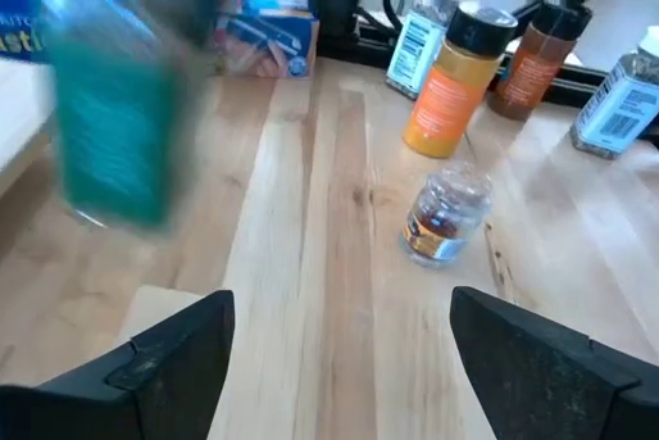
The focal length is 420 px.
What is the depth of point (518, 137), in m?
0.403
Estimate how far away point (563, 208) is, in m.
0.336
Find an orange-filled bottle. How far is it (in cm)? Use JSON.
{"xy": [481, 27], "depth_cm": 28.4}
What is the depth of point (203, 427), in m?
0.084
